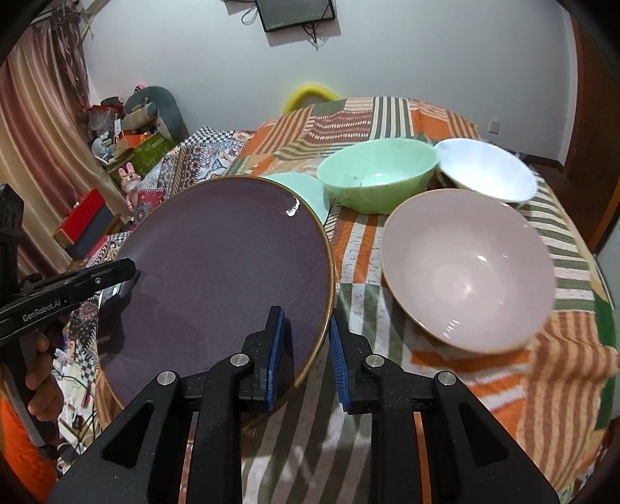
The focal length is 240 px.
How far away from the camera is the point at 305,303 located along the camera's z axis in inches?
4.90

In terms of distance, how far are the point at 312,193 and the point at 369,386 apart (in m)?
0.275

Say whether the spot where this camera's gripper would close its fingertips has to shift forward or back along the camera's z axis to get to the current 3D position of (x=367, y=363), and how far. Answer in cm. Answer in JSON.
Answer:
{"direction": "back", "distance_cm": 5.5}

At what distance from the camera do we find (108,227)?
0.801 m

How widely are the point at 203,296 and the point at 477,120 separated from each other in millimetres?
1804

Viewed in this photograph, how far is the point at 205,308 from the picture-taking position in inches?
5.89

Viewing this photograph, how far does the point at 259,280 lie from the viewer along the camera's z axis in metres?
0.146

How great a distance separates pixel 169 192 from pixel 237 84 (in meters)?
0.916

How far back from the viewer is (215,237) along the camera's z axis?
17.4 centimetres

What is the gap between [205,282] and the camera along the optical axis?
160 mm

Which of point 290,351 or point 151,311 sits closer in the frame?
point 290,351

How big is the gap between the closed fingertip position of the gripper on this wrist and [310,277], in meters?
0.026

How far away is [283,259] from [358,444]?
0.145 m

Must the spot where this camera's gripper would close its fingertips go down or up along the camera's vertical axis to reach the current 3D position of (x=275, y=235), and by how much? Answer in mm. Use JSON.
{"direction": "up", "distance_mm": 51}

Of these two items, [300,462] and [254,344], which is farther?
[300,462]

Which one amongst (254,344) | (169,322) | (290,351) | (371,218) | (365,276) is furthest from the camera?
(371,218)

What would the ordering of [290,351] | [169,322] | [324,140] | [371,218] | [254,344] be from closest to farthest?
[254,344], [290,351], [169,322], [371,218], [324,140]

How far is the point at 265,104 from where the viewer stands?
1.280m

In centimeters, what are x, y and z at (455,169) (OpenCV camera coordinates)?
(20.2, -11.7, 25.6)

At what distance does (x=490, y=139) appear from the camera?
1.150 meters

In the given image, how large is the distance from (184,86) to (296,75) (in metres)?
0.765

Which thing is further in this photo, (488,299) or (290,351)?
(488,299)

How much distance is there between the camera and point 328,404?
159mm

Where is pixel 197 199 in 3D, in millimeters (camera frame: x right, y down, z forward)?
(-91, -50, 187)

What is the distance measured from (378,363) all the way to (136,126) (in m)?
1.864

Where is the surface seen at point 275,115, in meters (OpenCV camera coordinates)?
(-0.177, -0.907, 1.335)

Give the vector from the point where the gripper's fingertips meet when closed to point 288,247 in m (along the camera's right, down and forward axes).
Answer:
(-0.010, -0.043, 0.018)
